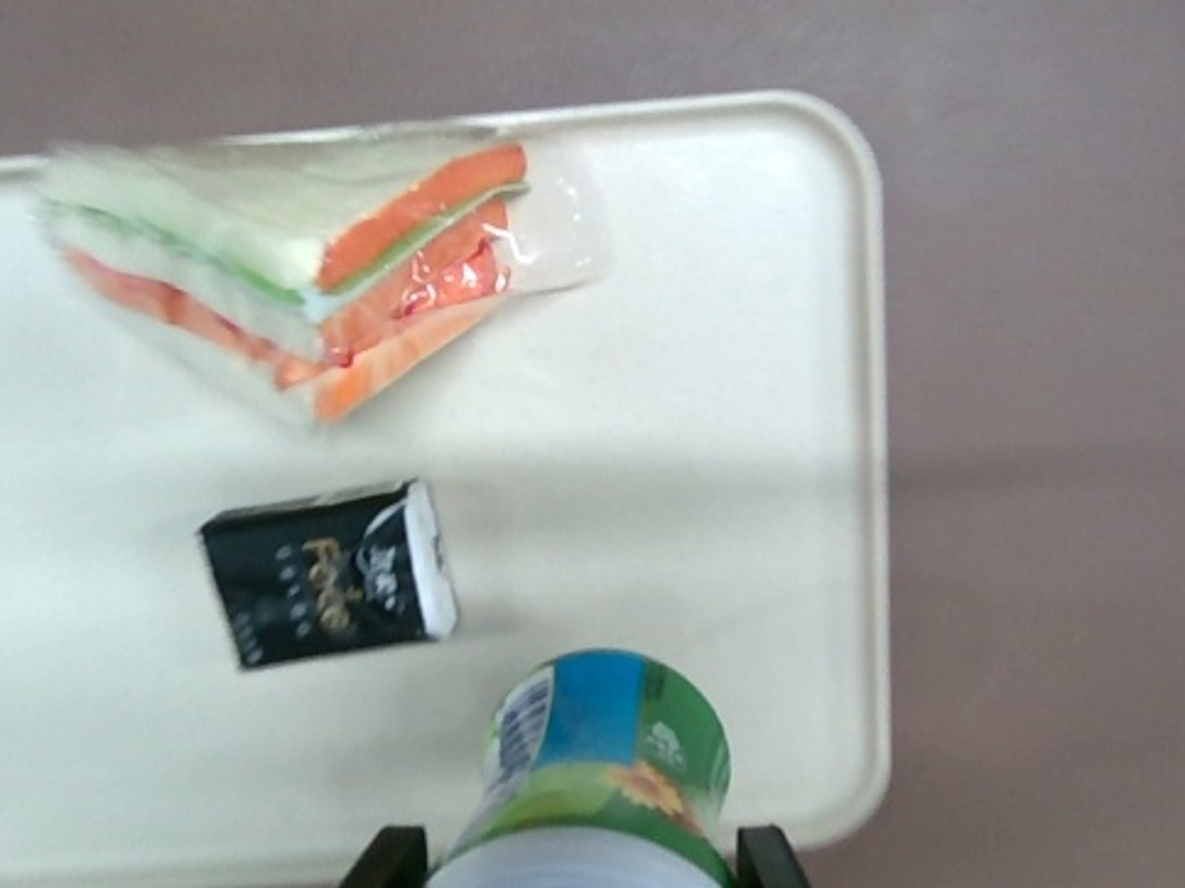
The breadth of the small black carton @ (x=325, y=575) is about 5.3 centimetres.
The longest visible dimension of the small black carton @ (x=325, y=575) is 7.6 centimetres.
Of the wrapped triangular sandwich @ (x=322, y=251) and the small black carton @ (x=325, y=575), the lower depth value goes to the wrapped triangular sandwich.
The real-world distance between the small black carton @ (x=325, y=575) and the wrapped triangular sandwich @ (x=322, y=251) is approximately 12.3 centimetres.
